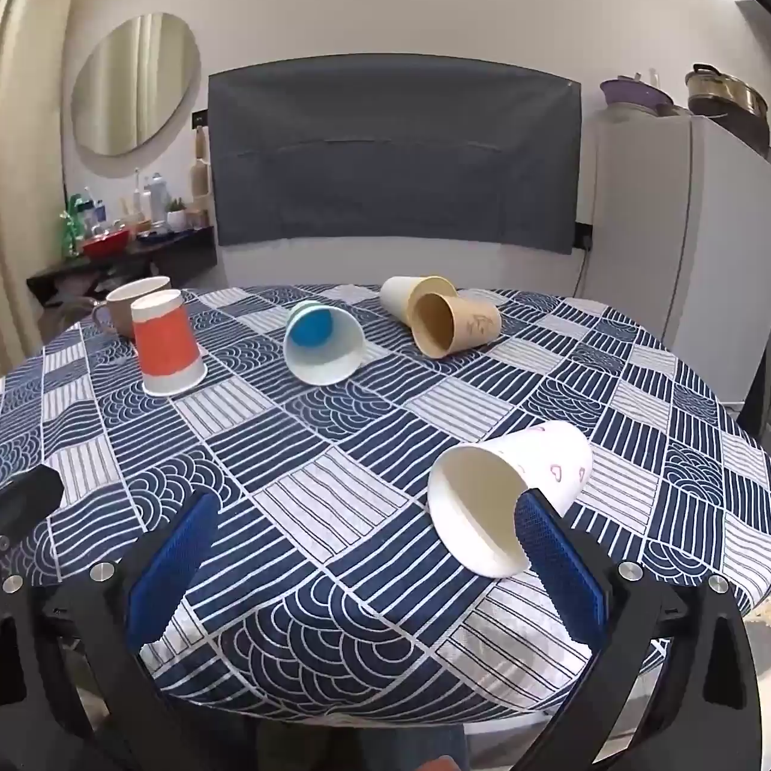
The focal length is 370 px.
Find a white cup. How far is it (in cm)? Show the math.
Pixel: (324, 347)
Endpoints: (285, 336), (364, 353)
Size in pixels = √((364 − 285)² + (353 − 336)²) = 81 px
Physical size ≈ 7.7 cm
Distance from the camera = focal length × physical size ÷ size in pixels = 370 × 7.7 ÷ 81 = 35.2 cm
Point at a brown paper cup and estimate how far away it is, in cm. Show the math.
Pixel: (434, 322)
Endpoints: (412, 323), (499, 334)
Size in pixels = √((499 − 412)² + (334 − 323)²) = 88 px
Physical size ≈ 10.1 cm
Distance from the camera = focal length × physical size ÷ size in pixels = 370 × 10.1 ÷ 88 = 42.5 cm
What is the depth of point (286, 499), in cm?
22.9
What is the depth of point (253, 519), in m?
0.214
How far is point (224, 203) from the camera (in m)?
1.025
